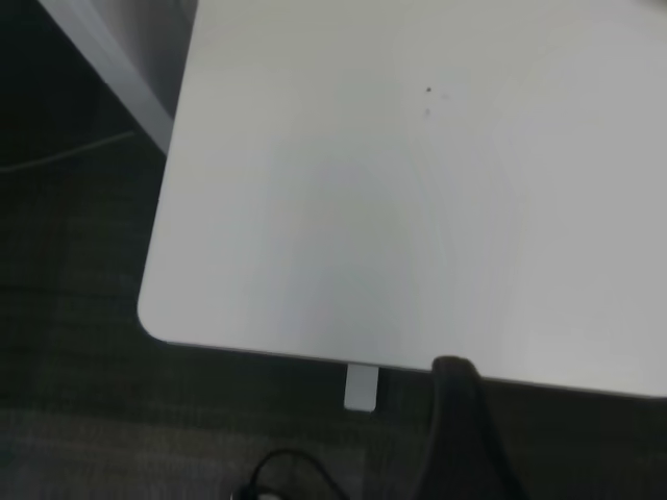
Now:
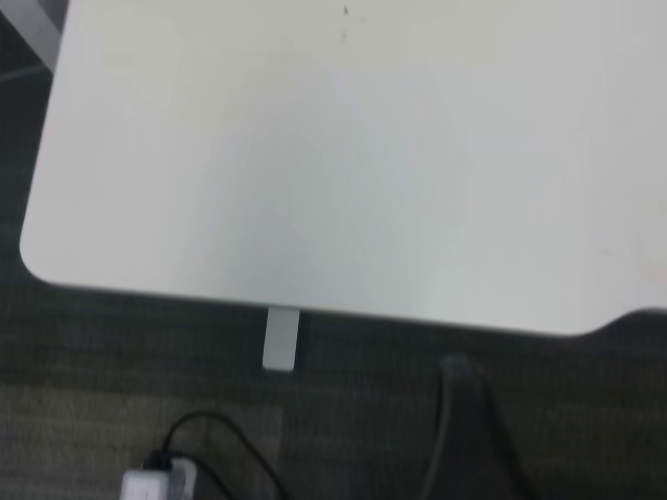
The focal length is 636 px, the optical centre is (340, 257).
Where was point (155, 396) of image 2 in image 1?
[242, 433]
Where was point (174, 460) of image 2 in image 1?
[261, 495]
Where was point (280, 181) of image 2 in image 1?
[371, 242]
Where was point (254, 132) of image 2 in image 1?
[347, 197]
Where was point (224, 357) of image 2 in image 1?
[307, 397]
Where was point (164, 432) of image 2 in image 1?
[250, 469]
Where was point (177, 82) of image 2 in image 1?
[277, 153]
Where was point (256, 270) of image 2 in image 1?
[350, 326]
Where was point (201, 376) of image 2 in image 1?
[285, 415]
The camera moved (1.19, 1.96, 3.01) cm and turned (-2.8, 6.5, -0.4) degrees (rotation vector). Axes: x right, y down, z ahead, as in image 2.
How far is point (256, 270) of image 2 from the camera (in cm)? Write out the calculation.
Match in image 1: (350, 326)
Lens distortion: small
Without the rotation = (350, 326) rotated by (2.8, -6.5, 0.4) degrees = (277, 295)
Disparity in y = 295 - 270 = 25 px
Pixels from centre = 295 - 257 = 38 px
Depth = (focal length * move down - pixels from centre * move ahead) / disparity = (636 * 1.96 - 38 * 3.01) / 25 = (1246.56 - 114.38) / 25 = 1132.18 / 25 = 45.3 cm
